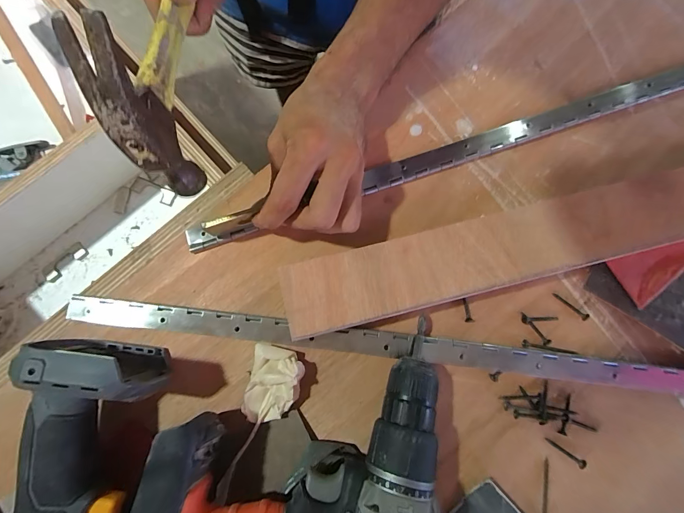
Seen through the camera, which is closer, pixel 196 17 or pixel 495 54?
pixel 196 17

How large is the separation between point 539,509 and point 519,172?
0.940ft

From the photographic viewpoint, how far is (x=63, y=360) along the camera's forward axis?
0.21m

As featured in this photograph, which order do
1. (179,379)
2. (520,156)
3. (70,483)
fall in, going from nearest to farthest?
1. (70,483)
2. (179,379)
3. (520,156)

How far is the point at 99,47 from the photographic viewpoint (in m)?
0.15

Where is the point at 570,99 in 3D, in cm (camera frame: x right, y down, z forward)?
(22.3, -15.4, 32.1)

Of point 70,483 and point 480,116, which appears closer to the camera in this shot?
point 70,483

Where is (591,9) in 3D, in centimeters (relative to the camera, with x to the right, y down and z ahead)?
(25.9, -25.7, 34.2)

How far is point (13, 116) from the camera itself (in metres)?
0.50

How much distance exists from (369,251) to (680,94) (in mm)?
352

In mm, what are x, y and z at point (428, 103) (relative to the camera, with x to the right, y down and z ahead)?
(85, -150, 323)

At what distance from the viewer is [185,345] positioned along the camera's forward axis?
283 mm

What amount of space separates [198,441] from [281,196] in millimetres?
178

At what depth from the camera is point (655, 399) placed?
0.924ft

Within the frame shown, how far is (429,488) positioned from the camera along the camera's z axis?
221 millimetres

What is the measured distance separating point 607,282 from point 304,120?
0.29 meters

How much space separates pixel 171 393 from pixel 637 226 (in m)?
0.42

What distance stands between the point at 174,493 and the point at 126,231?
15.44 inches

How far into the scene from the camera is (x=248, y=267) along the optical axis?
294 millimetres

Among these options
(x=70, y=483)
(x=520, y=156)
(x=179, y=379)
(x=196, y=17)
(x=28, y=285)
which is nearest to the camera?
(x=70, y=483)

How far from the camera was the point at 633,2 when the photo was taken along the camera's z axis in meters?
0.34

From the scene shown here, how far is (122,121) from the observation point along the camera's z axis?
169mm
